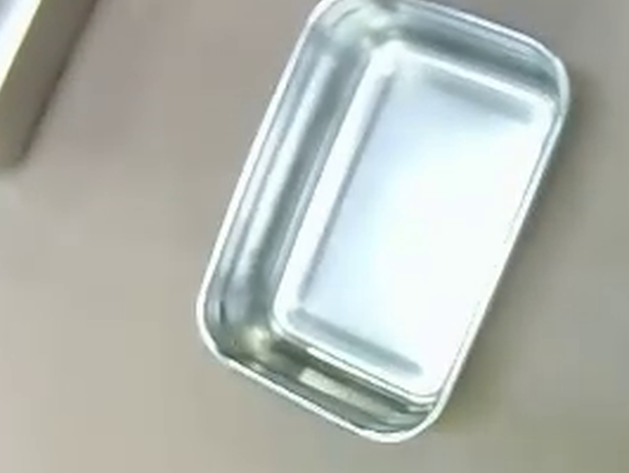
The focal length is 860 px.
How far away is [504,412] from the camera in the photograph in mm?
391

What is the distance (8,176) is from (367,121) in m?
0.243

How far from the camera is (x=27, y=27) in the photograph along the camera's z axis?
1.518 feet

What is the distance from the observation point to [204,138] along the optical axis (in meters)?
0.468

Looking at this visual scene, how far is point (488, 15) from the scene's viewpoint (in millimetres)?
408

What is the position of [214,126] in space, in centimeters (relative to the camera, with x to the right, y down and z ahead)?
(-5.6, -6.0, 46.6)

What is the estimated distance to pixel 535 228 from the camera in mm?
391

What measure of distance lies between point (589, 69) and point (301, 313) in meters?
0.187

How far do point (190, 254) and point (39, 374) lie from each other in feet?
0.434

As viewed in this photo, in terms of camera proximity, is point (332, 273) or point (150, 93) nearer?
point (332, 273)

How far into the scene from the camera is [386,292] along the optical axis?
0.418 meters

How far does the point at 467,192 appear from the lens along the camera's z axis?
0.405m

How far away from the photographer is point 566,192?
0.387 m

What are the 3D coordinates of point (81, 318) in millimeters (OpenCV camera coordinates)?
(-139, 46, 496)

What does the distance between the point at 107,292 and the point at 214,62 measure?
0.143 meters

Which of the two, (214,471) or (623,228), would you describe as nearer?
(623,228)

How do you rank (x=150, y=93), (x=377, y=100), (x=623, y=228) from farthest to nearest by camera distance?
(x=150, y=93), (x=377, y=100), (x=623, y=228)

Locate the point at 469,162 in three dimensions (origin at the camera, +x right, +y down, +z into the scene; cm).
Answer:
(7.3, -3.6, 40.5)

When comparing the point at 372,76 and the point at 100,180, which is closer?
the point at 372,76

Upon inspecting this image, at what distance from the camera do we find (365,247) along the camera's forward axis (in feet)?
1.391

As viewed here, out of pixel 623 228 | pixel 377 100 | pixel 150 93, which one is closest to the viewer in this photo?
pixel 623 228

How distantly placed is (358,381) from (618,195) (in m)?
0.156

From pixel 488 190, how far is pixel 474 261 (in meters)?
0.034
